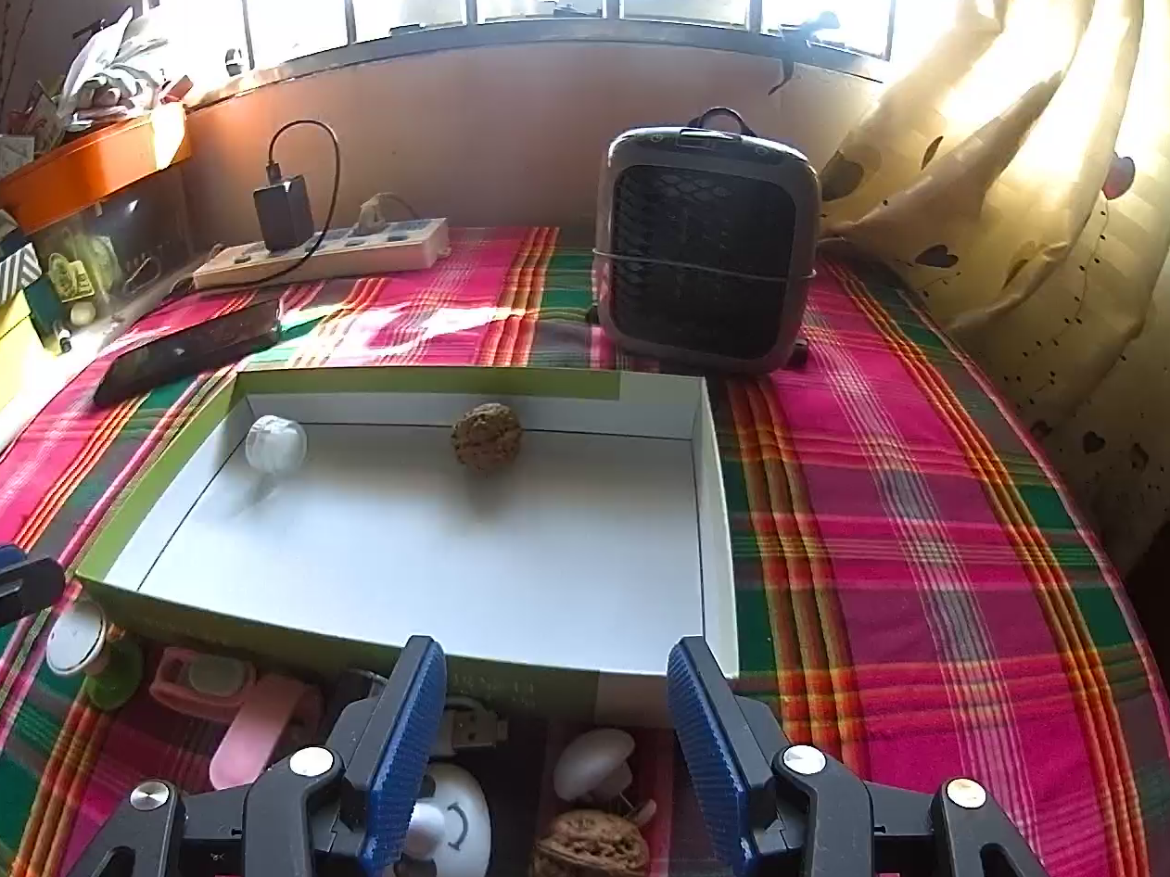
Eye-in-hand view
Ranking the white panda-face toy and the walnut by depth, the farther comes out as the walnut.
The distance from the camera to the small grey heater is 260 millimetres.
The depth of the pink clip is 149 millimetres.
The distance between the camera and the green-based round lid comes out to 152 millimetres.
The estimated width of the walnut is 31 millimetres.
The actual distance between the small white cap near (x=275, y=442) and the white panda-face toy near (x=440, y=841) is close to 191 millimetres.
